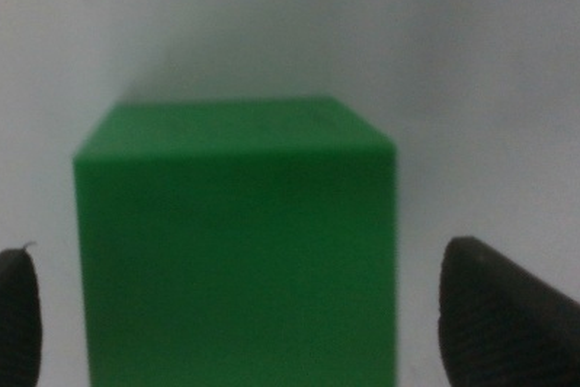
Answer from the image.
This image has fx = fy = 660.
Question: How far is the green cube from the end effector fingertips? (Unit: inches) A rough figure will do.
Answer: 1 inch.

